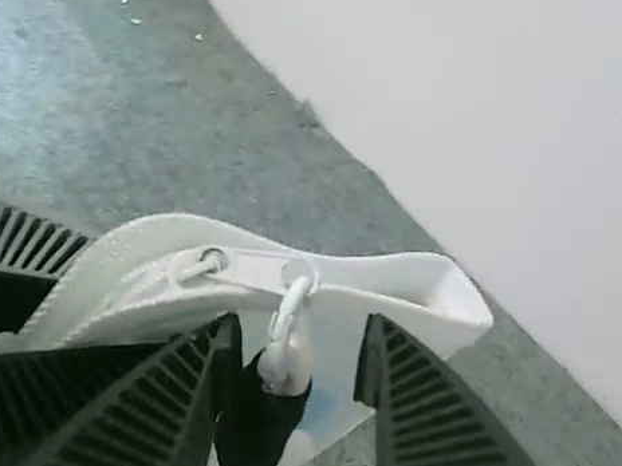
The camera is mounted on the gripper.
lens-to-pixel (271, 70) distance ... 25.4 in.
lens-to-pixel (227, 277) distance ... 5.7 in.
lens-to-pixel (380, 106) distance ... 22.1 in.
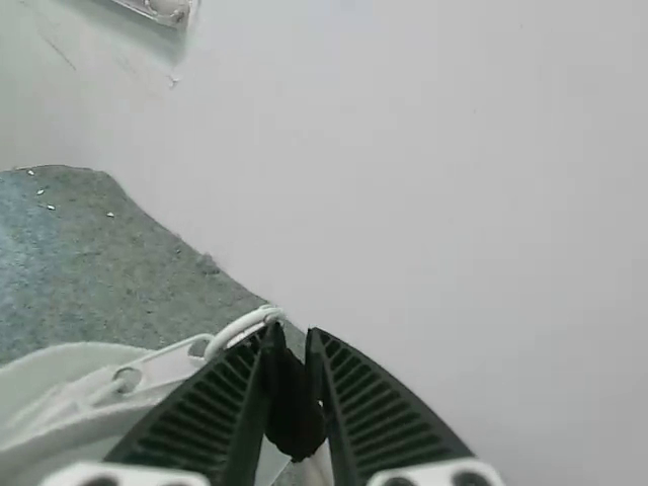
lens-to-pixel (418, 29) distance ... 15.7 in.
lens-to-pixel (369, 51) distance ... 16.6 in.
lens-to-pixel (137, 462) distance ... 3.1 in.
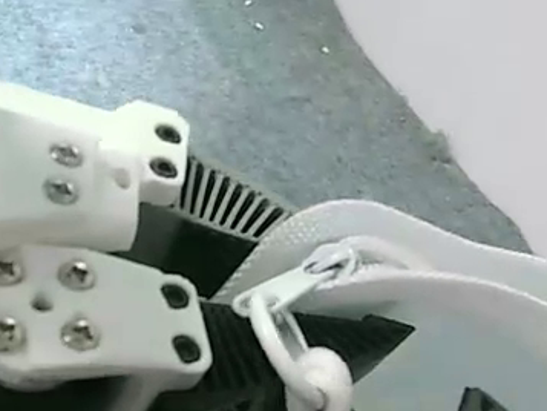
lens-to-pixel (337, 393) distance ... 4.9 in.
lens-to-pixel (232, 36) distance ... 24.1 in.
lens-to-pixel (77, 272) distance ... 4.5 in.
